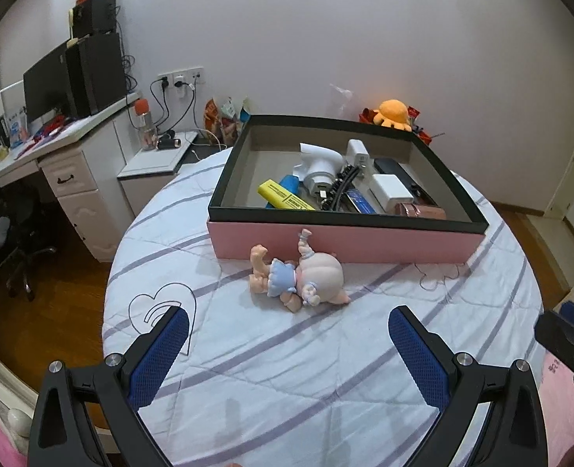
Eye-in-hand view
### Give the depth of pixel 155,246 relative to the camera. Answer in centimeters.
22.7 cm.

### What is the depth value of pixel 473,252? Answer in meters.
0.237 m.

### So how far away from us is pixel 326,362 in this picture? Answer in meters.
0.157 m.

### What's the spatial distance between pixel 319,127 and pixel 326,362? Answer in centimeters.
33.3 cm.

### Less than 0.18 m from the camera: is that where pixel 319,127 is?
No.

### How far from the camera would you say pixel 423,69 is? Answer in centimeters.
89.2 cm.

